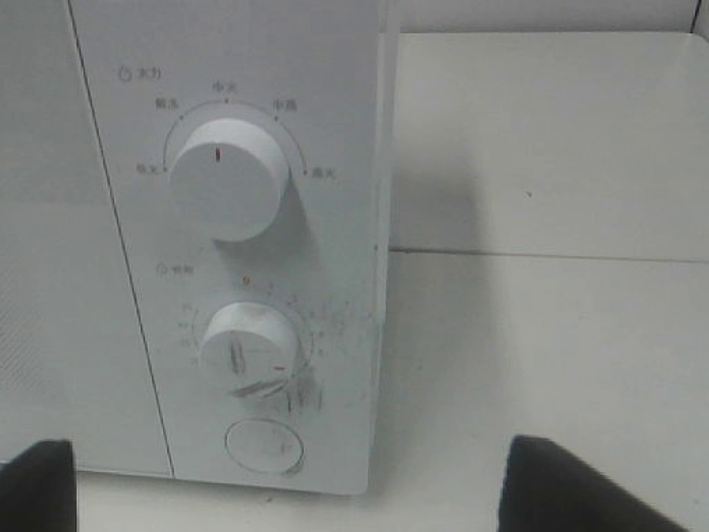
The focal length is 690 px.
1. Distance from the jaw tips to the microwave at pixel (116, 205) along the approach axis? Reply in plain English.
Close to 14.5cm.
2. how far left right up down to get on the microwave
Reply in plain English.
Just 5.9cm to the left and 1.7cm up.
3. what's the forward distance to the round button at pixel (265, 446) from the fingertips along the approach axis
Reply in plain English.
Close to 16.6cm.
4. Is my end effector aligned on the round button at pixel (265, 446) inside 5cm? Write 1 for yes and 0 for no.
0
